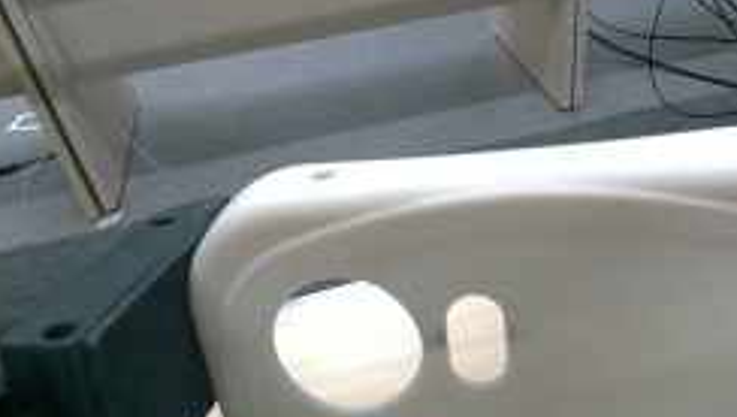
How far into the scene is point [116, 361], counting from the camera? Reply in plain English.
Point [116, 361] sits about 71 millimetres away.
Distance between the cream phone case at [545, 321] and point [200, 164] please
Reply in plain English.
That's roughly 1810 millimetres.
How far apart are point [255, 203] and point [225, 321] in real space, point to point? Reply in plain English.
Close to 16 millimetres.
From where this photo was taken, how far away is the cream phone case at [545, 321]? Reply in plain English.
It's roughly 77 millimetres from the lens.
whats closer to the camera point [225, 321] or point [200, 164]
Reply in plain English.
Point [225, 321] is closer.
